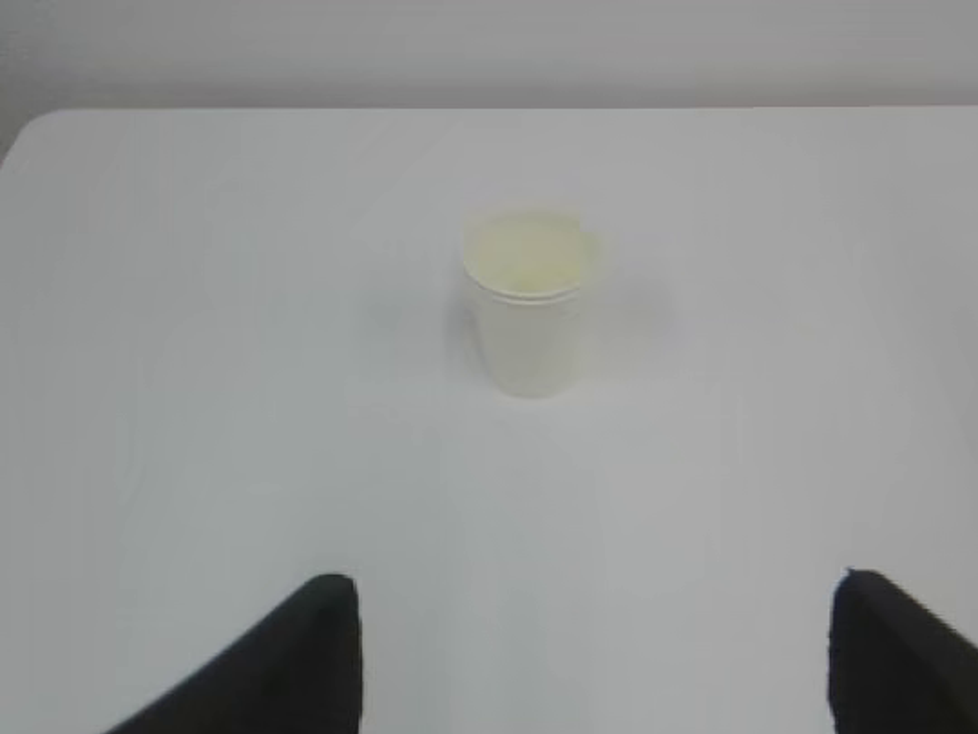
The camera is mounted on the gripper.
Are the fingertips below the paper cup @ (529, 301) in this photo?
Yes.
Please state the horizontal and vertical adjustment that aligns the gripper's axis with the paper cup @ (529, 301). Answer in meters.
Shift 0.028 m to the left and 0.034 m down.
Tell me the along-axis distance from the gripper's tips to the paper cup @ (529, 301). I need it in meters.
Around 0.317 m forward.
